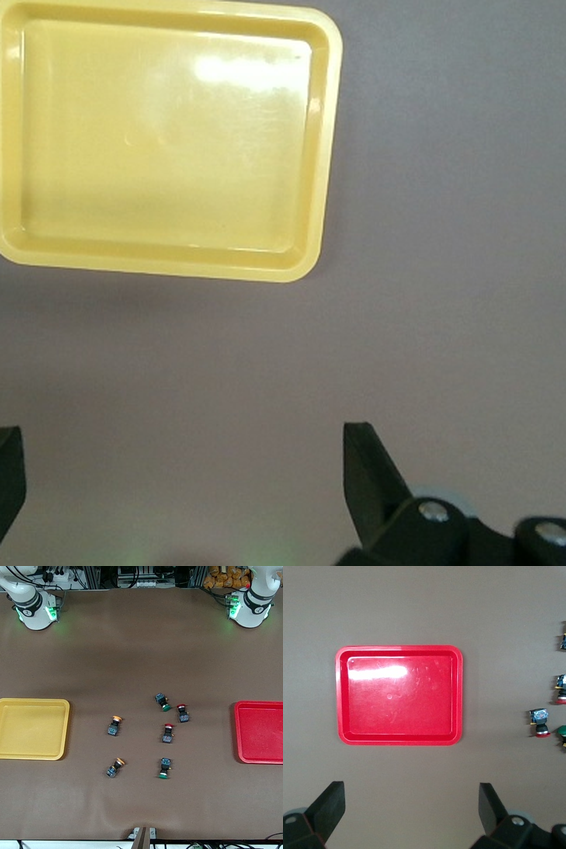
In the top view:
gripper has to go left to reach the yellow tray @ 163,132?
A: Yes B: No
A
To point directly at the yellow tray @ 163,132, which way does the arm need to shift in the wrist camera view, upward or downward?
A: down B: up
B
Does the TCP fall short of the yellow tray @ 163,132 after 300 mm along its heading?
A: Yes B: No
A
